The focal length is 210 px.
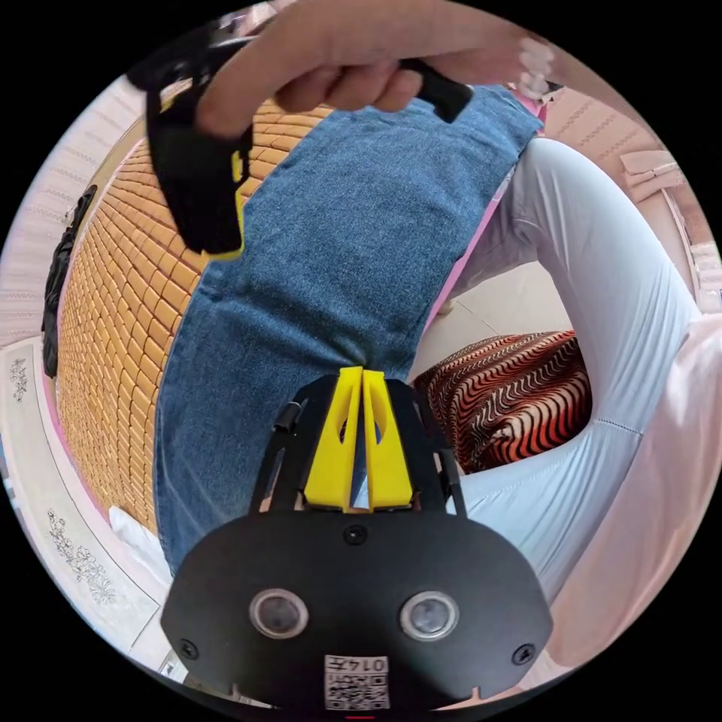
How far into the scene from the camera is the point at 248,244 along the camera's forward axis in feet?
0.540

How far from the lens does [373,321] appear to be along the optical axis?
18.2 cm

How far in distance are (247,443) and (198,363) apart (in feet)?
0.306

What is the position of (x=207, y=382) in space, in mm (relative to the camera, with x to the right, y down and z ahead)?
(-155, 13, 174)

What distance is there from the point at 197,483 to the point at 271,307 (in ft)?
0.713

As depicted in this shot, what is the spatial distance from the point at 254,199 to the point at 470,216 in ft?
0.744

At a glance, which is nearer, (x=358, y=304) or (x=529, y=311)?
(x=358, y=304)

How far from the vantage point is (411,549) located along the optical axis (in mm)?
42

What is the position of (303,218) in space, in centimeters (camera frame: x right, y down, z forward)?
(-5.8, -14.1, 16.6)

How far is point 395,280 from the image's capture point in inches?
6.98

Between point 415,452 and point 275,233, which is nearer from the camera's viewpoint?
point 415,452

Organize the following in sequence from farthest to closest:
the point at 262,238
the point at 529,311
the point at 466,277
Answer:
1. the point at 529,311
2. the point at 466,277
3. the point at 262,238

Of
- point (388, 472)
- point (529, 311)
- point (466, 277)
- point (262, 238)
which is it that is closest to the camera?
point (388, 472)

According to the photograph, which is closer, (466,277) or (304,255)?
(304,255)

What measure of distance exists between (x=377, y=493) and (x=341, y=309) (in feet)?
0.489

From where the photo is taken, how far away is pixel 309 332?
18.0 cm

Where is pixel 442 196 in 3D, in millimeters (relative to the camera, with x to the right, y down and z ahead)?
(80, -178, 169)

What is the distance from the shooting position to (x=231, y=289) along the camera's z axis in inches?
6.71

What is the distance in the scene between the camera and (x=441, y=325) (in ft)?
2.501

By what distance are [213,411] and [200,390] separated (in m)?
0.026

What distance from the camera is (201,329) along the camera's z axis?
0.558 ft

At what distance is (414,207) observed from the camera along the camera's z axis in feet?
0.556

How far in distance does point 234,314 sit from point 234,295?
0.73 inches
